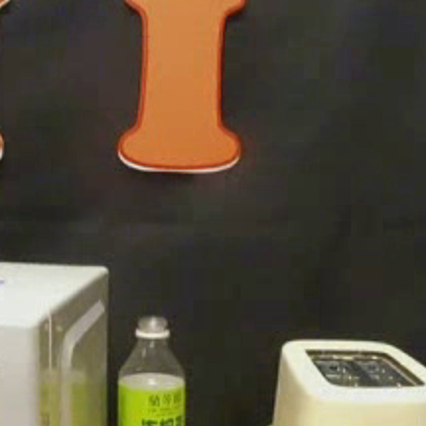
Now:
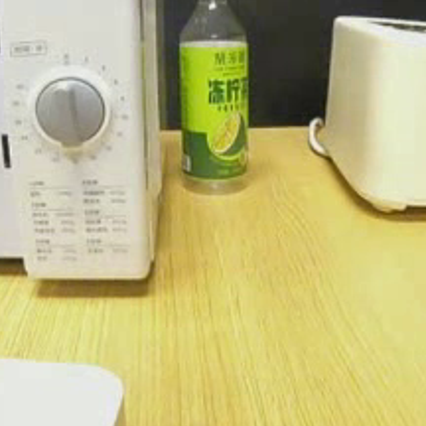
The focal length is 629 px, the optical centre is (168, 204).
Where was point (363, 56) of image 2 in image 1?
[295, 403]
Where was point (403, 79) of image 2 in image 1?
out of view
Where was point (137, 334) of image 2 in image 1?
out of view
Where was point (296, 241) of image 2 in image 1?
out of view
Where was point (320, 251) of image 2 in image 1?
out of view
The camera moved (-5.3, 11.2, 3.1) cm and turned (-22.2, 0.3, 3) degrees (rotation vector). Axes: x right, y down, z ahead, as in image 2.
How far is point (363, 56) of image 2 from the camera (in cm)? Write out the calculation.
Same point in image 1: (295, 403)
Lens distortion: too large to triangulate
Depth by eye ≈ 46.9 cm
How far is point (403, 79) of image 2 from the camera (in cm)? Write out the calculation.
Same point in image 1: out of view, so can't triangulate
Depth by eye ≈ 43.1 cm
